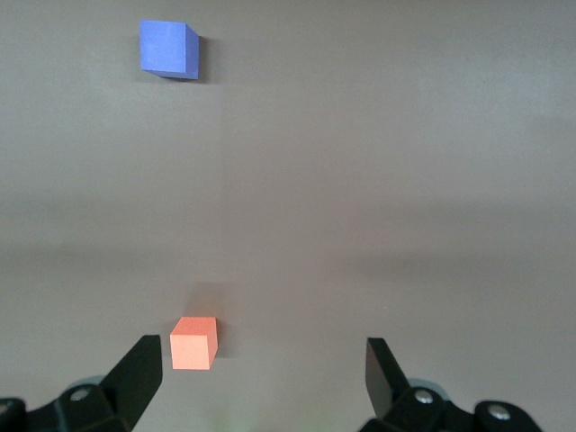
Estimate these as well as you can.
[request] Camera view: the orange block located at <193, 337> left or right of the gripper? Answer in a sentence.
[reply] I'd say left.
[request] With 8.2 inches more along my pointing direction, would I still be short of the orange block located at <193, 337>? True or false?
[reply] true
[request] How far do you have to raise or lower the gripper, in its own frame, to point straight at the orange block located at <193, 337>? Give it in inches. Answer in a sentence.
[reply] Shift 6.9 inches down.
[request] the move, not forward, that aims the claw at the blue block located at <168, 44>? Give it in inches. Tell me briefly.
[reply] 5.7 inches left and 9.8 inches up, roughly.
